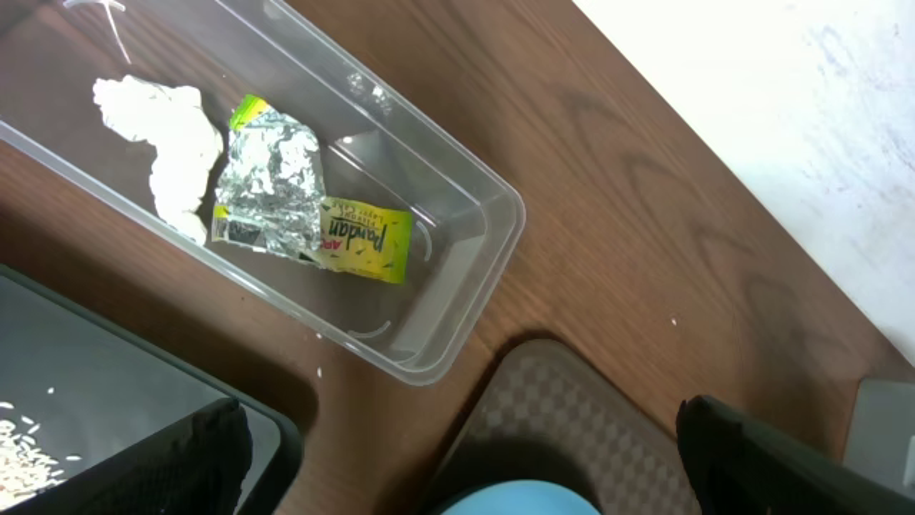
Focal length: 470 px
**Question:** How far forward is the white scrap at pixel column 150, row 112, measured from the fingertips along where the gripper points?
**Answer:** 211 millimeters

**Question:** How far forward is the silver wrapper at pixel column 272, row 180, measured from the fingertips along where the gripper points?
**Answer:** 217 millimeters

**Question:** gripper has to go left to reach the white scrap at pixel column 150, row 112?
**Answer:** yes

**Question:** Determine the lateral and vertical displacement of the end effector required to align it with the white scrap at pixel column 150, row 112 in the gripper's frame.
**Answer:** left: 183 millimeters and up: 30 millimeters

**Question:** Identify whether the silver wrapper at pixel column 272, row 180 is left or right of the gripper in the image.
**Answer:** left

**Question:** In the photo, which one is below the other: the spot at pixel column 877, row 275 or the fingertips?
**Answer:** the fingertips

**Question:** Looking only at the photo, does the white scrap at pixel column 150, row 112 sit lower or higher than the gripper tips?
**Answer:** higher

